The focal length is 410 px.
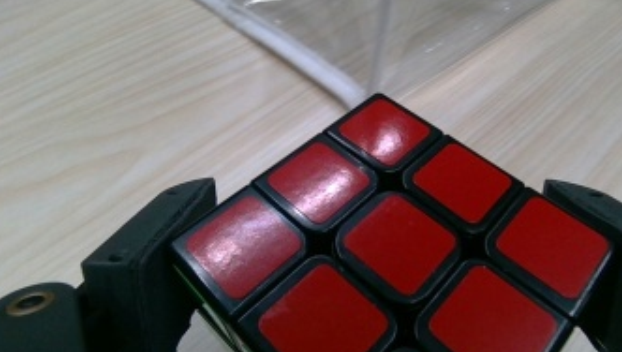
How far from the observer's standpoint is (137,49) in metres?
0.216

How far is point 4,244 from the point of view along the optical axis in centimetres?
14.8

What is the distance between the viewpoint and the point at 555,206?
0.064 m

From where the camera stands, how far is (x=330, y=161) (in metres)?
0.070

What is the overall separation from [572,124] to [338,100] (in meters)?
0.108

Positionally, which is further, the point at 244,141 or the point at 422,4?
the point at 422,4

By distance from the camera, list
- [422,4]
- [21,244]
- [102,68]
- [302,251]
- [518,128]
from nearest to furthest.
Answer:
[302,251], [21,244], [518,128], [102,68], [422,4]

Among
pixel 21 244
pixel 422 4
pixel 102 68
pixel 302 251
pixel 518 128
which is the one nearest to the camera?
pixel 302 251

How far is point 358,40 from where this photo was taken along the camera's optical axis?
0.218 meters

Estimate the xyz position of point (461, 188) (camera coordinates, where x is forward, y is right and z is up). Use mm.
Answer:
(66, 25, -2)

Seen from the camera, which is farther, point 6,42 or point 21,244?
point 6,42

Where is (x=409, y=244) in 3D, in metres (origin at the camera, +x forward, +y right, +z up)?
(0.060, 0.015, -0.010)

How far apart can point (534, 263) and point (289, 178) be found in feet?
0.132

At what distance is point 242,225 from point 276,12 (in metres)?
0.200

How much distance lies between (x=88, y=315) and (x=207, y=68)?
6.32 inches

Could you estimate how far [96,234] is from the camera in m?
0.149

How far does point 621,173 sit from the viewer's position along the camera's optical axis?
16.0 cm

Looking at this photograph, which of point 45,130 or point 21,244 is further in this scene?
point 45,130

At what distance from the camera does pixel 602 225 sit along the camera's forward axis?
0.214ft

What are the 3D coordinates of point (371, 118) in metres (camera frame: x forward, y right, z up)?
(0.076, 0.012, 0.011)

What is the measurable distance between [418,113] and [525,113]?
5.0 cm

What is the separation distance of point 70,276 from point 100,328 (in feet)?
0.299

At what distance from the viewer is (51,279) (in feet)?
0.457
